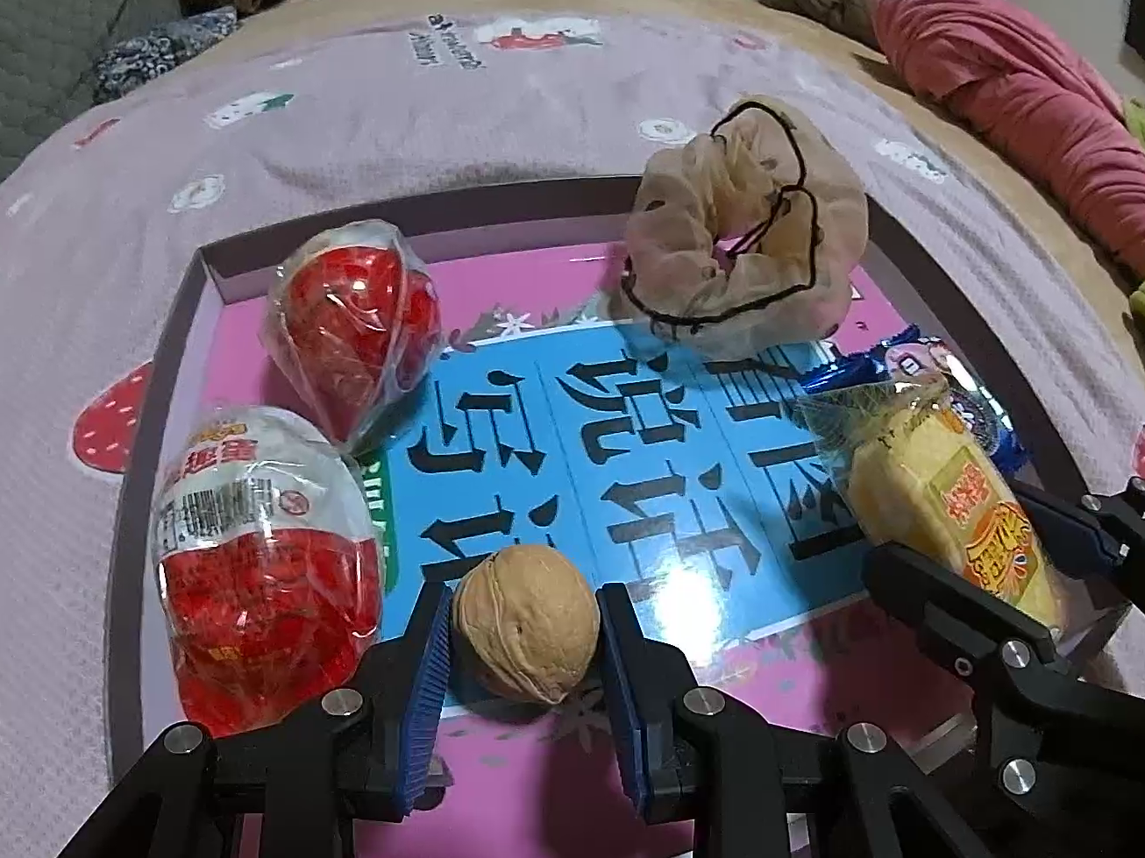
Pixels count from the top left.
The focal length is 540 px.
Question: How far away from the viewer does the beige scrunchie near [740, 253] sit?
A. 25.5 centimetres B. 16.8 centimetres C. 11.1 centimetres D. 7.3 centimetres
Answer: B

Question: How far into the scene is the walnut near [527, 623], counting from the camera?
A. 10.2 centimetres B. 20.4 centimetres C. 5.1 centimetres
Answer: A

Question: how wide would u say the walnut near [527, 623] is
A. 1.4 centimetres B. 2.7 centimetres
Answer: B

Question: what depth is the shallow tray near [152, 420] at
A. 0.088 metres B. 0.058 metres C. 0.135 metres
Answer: C

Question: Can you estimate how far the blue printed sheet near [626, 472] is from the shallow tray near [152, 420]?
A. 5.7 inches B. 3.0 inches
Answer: A

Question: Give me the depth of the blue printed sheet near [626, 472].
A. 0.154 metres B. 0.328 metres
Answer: A

